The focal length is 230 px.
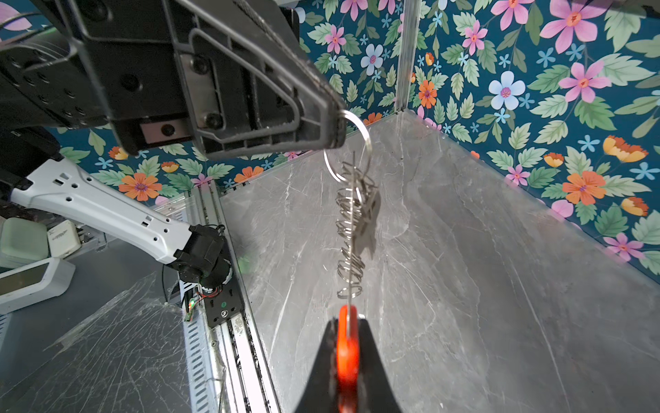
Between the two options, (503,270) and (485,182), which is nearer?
(503,270)

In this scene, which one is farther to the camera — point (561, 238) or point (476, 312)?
point (561, 238)

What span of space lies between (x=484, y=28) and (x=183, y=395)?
95.5 cm

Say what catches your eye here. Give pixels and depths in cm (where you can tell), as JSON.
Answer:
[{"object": "key", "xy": [370, 218]}, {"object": "red strip", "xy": [345, 348], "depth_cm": 7.3}]

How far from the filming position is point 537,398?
370 mm

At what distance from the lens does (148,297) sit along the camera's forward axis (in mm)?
505

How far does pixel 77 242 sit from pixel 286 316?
0.60 metres

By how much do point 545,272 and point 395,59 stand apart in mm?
719

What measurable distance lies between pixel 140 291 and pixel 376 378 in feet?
2.18

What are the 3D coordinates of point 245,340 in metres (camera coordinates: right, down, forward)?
(-0.194, 0.255, 0.445)

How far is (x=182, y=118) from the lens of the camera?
11.6 centimetres

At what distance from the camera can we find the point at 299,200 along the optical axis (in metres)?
0.65

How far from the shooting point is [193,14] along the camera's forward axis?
88mm

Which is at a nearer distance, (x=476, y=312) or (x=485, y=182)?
(x=476, y=312)

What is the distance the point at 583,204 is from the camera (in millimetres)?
534

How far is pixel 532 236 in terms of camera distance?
53.7 cm

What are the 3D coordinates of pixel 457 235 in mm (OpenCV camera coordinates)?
(263, 79, 553)

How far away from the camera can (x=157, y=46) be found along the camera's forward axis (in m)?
0.09
